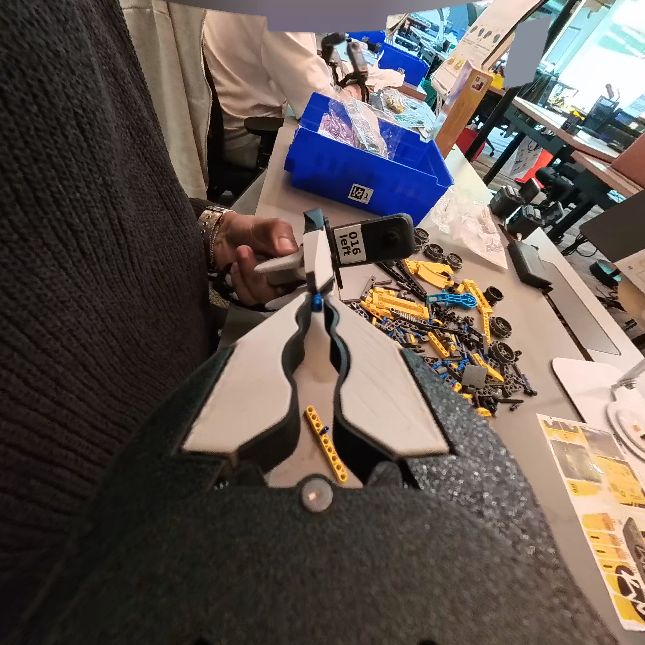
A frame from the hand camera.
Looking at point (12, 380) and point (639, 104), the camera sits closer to point (12, 380).
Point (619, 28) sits 3855 mm from the camera.
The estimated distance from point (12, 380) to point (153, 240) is 117 mm.
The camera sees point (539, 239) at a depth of 720 mm.
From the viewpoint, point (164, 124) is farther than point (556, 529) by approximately 495 mm.
